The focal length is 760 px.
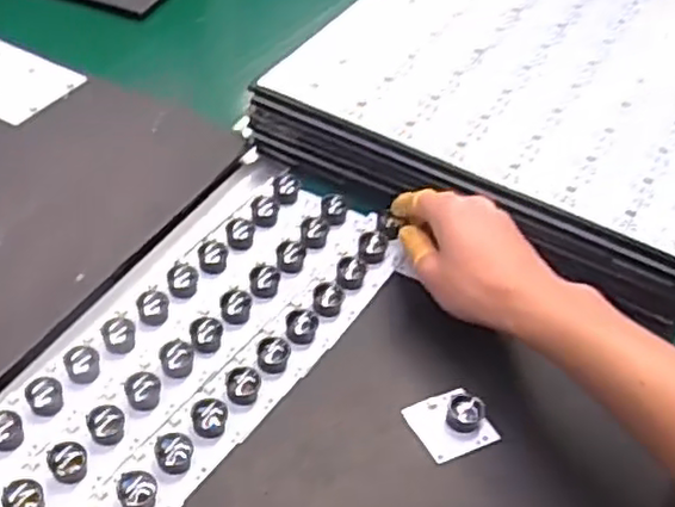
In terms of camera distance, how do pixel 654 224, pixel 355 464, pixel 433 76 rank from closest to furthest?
pixel 355 464
pixel 654 224
pixel 433 76

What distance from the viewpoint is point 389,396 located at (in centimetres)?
50.4

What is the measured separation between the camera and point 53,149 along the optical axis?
621 millimetres

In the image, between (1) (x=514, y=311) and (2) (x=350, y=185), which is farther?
(2) (x=350, y=185)

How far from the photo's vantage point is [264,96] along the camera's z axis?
0.65 m

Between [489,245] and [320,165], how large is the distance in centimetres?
18.7

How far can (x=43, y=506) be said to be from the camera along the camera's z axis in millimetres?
396

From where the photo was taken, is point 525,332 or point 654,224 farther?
point 654,224

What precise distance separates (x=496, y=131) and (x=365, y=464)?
304 mm

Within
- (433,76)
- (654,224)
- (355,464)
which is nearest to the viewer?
(355,464)

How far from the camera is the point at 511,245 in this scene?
1.669 feet

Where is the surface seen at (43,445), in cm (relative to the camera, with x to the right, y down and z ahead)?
(-17.8, 11.5, 42.7)

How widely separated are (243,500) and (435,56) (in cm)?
45.0

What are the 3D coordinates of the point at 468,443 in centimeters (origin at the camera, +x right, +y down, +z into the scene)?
(8.1, 12.1, 47.8)

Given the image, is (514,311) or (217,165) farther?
(217,165)

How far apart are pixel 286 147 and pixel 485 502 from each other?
0.34m

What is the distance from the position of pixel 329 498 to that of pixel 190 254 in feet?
0.73

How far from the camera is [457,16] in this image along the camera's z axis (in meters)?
0.77

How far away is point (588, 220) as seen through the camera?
1.896 feet

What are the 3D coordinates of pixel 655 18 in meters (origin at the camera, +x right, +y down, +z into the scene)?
(0.296, -0.214, 0.817)

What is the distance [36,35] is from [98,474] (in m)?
0.54

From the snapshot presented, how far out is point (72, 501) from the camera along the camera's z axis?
0.40 meters

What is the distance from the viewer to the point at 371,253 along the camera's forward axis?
1.927 feet
